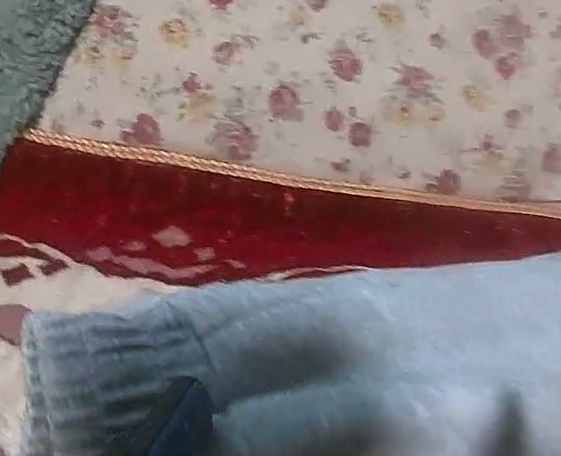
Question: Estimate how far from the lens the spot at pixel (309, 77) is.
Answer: approximately 15.2 in

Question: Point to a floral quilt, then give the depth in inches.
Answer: (435, 6), 15.4 in

